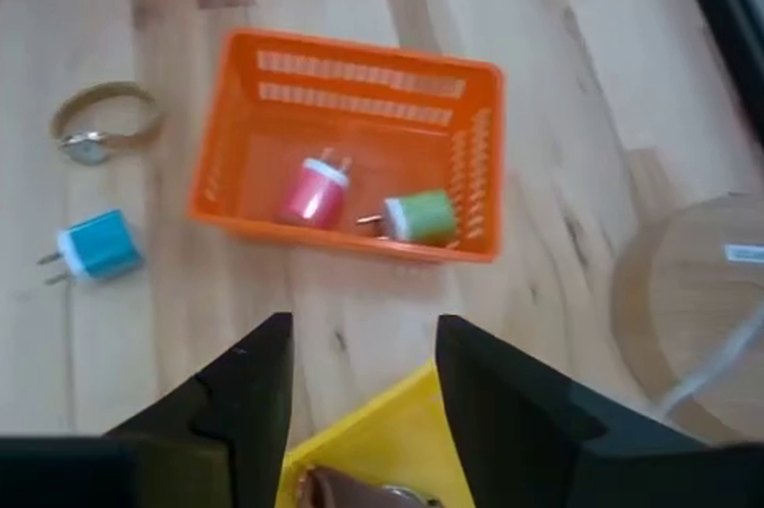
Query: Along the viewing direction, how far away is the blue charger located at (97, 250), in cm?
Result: 26.7 centimeters
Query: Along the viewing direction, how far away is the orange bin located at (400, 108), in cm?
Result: 31.2 centimeters
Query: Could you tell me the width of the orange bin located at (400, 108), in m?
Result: 0.150 meters
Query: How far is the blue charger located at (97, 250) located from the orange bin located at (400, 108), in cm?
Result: 19.1 centimeters
